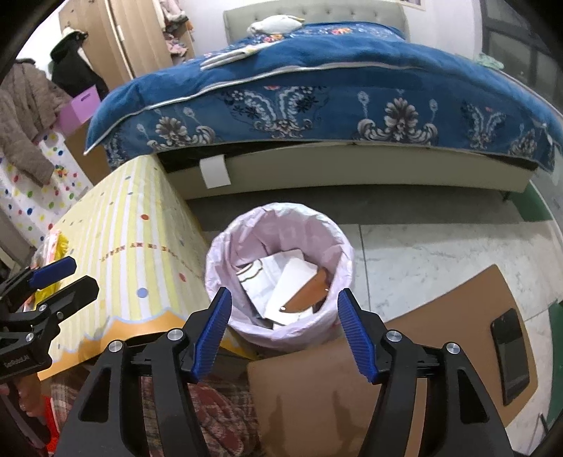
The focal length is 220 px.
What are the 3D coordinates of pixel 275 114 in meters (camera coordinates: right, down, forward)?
(-0.020, -0.290, 0.447)

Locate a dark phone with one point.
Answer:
(510,355)

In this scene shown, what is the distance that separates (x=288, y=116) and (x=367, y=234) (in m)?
0.46

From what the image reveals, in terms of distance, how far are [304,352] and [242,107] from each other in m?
0.50

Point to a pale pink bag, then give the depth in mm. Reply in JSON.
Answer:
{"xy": [282, 225], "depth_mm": 470}

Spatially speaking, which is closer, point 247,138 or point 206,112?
point 206,112

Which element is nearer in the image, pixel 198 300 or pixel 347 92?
pixel 198 300

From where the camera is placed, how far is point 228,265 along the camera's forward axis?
43.2 cm

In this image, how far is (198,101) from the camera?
0.41m

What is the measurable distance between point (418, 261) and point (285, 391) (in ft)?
1.94

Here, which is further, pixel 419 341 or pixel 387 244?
pixel 387 244

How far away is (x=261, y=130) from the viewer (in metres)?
0.49

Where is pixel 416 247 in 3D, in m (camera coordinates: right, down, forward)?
(0.446, 0.028, 0.637)

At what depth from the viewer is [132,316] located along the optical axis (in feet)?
0.61

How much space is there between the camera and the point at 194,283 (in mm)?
330

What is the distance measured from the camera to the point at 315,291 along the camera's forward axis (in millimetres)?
474

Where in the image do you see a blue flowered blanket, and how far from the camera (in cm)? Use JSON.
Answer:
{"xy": [317, 88], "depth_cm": 38.7}

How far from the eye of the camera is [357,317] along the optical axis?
0.09m

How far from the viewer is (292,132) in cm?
49.0

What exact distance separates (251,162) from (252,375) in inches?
21.39
